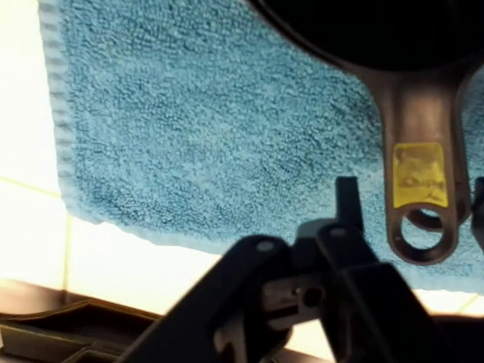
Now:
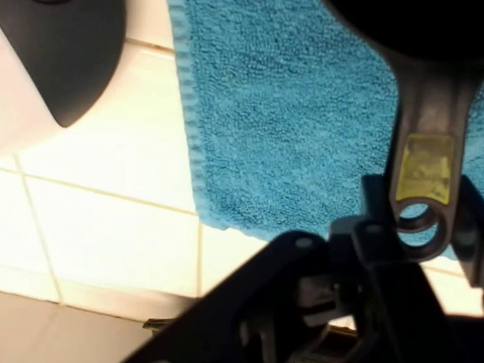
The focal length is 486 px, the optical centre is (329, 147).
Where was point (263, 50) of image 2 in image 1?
[153, 18]
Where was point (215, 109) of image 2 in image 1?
[90, 82]
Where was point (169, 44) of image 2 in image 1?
out of view
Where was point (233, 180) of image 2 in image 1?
[110, 168]
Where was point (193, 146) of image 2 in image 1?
[60, 123]
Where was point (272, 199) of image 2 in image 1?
[158, 194]
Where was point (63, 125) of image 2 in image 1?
out of view
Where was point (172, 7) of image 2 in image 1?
out of view
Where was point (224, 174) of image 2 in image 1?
[99, 160]
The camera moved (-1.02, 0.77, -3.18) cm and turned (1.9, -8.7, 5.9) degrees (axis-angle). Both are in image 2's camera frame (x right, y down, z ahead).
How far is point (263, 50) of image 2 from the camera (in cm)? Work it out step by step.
Same point in image 1: (153, 18)
Lens distortion: small
Without the rotation = (153, 18) rotated by (-1.9, 8.7, -5.9) degrees = (223, 54)
Shift in x = 223 - 263 = -40 px
Pixels from centre = 223 - 329 = -106 px
Depth = (focal length * move right - pixels from centre * move ahead) / shift = (486 * (-1.02) - (-106) * (-3.18)) / (-40) = (-495.72 - 337.08) / (-40) = -832.8 / (-40) = 20.8 cm
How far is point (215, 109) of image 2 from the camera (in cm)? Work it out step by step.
Same point in image 1: (90, 82)
Lens distortion: small
Without the rotation = (90, 82) rotated by (-1.9, 8.7, -5.9) degrees = (172, 121)
Shift in x = 172 - 215 = -43 px
Pixels from centre = 172 - 329 = -157 px
Depth = (focal length * move right - pixels from centre * move ahead) / shift = (486 * (-1.02) - (-157) * (-3.18)) / (-43) = (-495.72 - 499.26) / (-43) = -994.98 / (-43) = 23.1 cm
